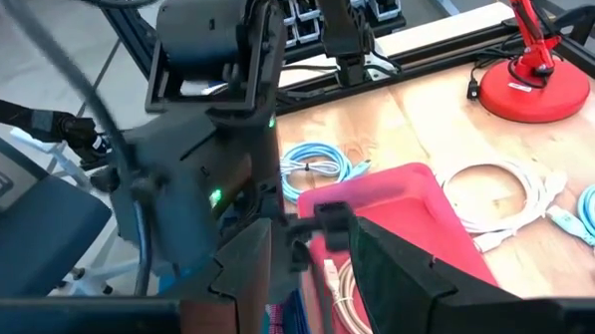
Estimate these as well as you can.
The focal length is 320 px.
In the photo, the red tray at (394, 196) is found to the right of the gripper.
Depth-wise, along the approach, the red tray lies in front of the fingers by 0.348 meters.
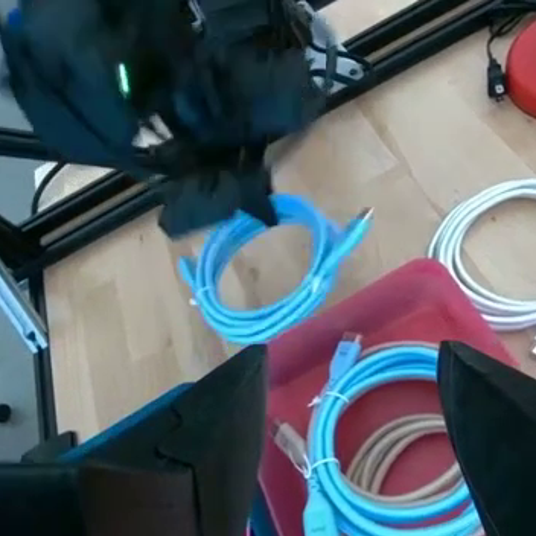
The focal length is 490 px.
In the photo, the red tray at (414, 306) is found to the right of the gripper.
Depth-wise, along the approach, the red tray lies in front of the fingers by 0.282 meters.
